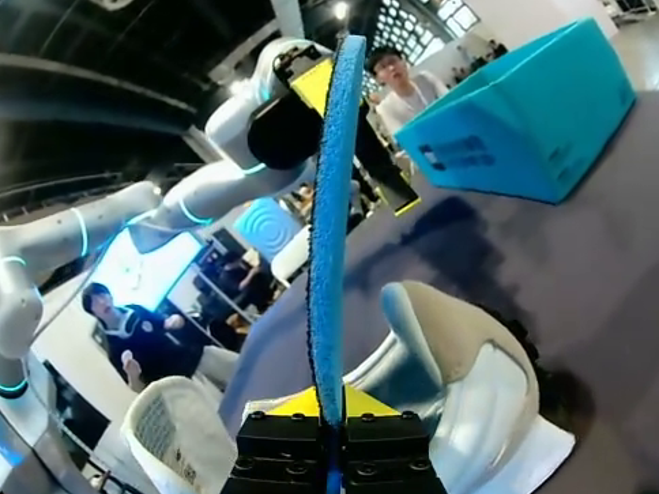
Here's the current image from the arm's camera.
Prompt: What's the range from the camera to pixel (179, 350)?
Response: 61.2 in.

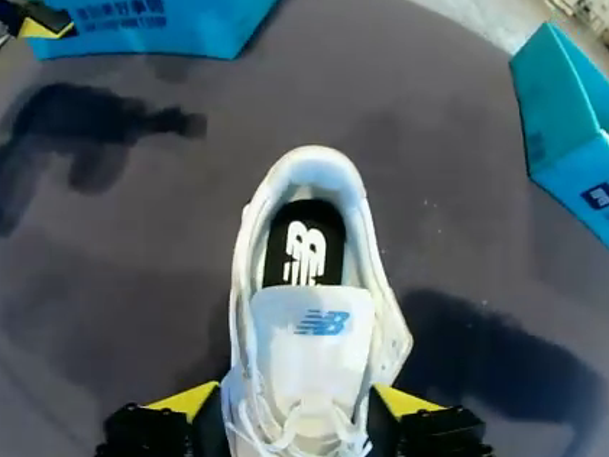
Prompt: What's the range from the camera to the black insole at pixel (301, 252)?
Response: 7.9 in.

